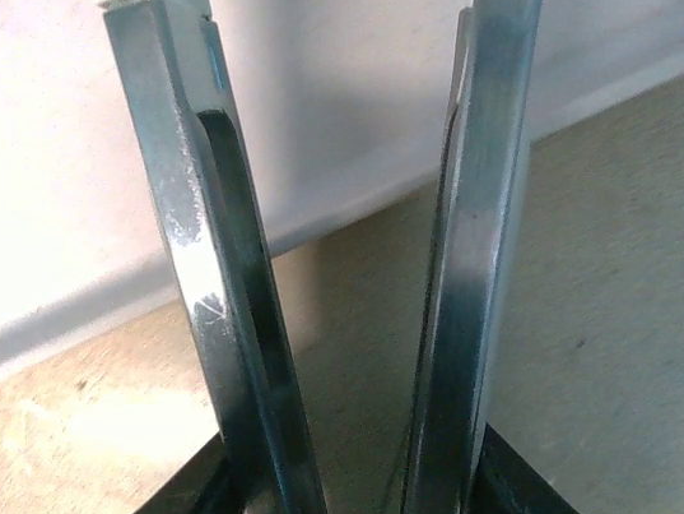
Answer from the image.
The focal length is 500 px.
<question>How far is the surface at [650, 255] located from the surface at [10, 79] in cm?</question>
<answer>11.9 centimeters</answer>
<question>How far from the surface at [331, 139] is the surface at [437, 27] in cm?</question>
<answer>2.5 centimeters</answer>
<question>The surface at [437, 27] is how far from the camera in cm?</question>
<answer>8.3 centimeters</answer>
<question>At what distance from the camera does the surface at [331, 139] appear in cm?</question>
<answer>8.8 centimeters</answer>
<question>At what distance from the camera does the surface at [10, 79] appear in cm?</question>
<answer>9.1 centimeters</answer>
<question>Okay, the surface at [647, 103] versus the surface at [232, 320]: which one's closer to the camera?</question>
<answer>the surface at [232, 320]</answer>
